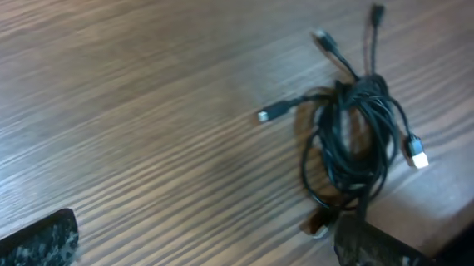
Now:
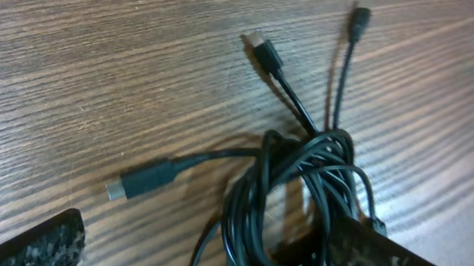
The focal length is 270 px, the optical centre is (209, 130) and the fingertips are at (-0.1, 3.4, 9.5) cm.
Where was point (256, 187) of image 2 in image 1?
[336, 106]
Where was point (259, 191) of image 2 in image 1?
[338, 108]
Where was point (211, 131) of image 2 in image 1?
[302, 87]
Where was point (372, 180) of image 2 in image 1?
[406, 111]
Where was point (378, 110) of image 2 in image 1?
[402, 67]
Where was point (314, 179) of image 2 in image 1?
[366, 107]
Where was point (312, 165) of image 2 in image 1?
[361, 97]
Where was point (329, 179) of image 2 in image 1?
[374, 106]
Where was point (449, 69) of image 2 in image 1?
[449, 34]
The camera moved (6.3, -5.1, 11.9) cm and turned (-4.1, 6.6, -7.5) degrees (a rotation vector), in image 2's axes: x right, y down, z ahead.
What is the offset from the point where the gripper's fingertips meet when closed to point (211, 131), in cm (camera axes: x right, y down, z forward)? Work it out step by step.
Match in image 1: (302, 87)
Lens distortion: small
With the camera's turn undone = (302, 87) rotated by (4.1, -6.6, 7.5) degrees = (275, 79)
Disparity in x = 275 - 211 = 64 px
Pixels from centre = 275 - 209 = 66 px
Depth = (focal length * move right - pixels from centre * move ahead) / disparity = (270 * 6.3 - 66 * 11.9) / 64 = (1701 - 785.4) / 64 = 915.6 / 64 = 14.3 cm
Right of the camera = (x - centre x) * depth / focal length = (211 - 209) * 14.3 / 270 = 0.1 cm
Down from the camera = (y - centre y) * depth / focal length = (131 - 130) * 14.3 / 270 = 0.1 cm
From the fingertips = (right, down, depth) - fingertips = (0.1, 0.1, 14.3) - (-0.1, 3.4, 9.5) = (0.2, -3.3, 4.8) cm
Between the fingers? no
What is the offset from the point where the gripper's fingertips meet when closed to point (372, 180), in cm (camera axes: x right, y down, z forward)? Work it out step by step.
Match in image 1: (406, 111)
Lens distortion: small
With the camera's turn undone = (406, 111) rotated by (4.1, -6.6, 7.5) degrees = (365, 116)
Disparity in y = 116 - 180 = -64 px
Pixels from centre = 116 - 130 = -14 px
Depth = (focal length * move down - pixels from centre * move ahead) / disparity = (270 * (-5.1) - (-14) * 11.9) / (-64) = (-1377 - (-166.6)) / (-64) = -1210.4 / (-64) = 18.9 cm
Right of the camera = (x - centre x) * depth / focal length = (372 - 209) * 18.9 / 270 = 11.4 cm
Down from the camera = (y - centre y) * depth / focal length = (180 - 130) * 18.9 / 270 = 3.5 cm
From the fingertips = (right, down, depth) - fingertips = (11.4, 3.5, 18.9) - (-0.1, 3.4, 9.5) = (11.5, 0.1, 9.4) cm
Between the fingers? no
